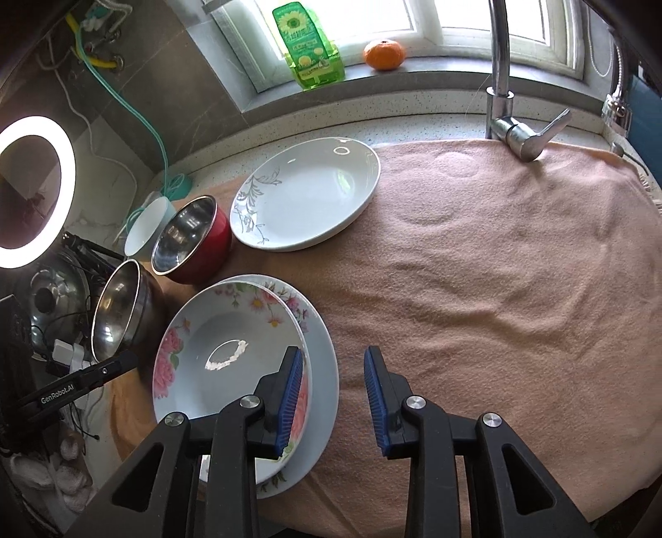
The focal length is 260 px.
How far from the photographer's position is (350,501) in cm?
14.3

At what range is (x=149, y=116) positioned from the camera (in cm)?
37.8

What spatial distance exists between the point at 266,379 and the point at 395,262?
15.2 cm

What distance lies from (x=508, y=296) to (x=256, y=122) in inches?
20.64

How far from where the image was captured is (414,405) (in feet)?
0.246

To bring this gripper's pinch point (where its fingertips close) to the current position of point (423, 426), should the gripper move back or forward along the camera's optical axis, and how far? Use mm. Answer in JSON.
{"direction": "back", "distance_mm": 63}

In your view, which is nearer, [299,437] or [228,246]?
[299,437]

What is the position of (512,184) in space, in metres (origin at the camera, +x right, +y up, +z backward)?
(0.192, 0.110, -0.207)

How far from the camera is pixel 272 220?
28.5cm

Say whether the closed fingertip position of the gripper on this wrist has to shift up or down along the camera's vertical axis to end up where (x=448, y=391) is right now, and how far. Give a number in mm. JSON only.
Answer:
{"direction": "down", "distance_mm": 38}

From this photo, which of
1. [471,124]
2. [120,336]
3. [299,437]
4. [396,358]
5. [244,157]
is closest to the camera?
[299,437]

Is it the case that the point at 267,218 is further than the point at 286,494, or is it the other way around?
the point at 267,218

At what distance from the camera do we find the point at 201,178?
50.0 centimetres

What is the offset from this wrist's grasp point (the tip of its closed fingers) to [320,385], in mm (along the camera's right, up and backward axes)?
(-9, -31, -39)

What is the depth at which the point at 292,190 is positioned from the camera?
0.302 metres

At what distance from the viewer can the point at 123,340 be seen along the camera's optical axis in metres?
0.200

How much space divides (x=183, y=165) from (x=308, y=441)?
0.663 metres

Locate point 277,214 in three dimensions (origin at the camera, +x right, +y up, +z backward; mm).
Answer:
(-64, 86, -288)

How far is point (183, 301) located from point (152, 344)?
0.069 m

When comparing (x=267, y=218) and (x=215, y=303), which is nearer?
(x=215, y=303)

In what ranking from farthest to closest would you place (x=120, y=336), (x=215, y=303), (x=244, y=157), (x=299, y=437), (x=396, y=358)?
(x=244, y=157), (x=120, y=336), (x=215, y=303), (x=396, y=358), (x=299, y=437)

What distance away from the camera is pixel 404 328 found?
0.190m

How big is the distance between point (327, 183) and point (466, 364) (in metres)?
0.243

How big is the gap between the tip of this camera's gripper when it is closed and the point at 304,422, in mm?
55

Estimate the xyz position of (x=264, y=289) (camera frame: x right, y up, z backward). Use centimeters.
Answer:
(-5.5, -0.1, -20.0)

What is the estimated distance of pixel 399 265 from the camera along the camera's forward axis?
20.9 centimetres

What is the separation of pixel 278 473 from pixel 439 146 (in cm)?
37.3
